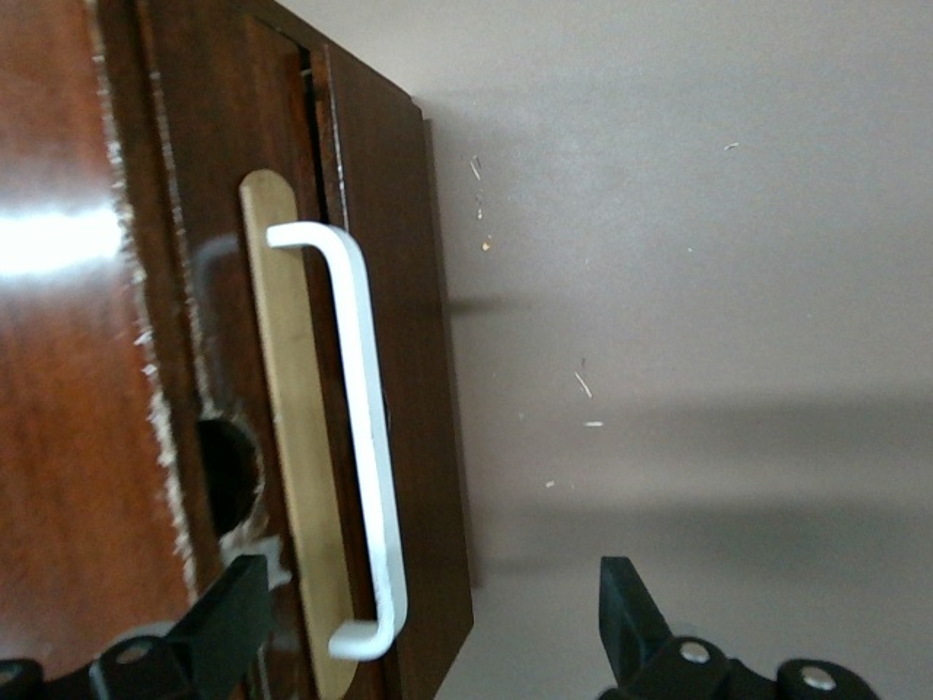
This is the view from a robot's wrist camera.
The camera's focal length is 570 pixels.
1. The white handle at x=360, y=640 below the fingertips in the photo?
Yes.
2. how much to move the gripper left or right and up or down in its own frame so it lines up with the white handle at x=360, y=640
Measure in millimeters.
Left by 31 millimeters and down by 48 millimeters.
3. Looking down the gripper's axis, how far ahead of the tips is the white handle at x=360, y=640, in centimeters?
4.2 centimeters.
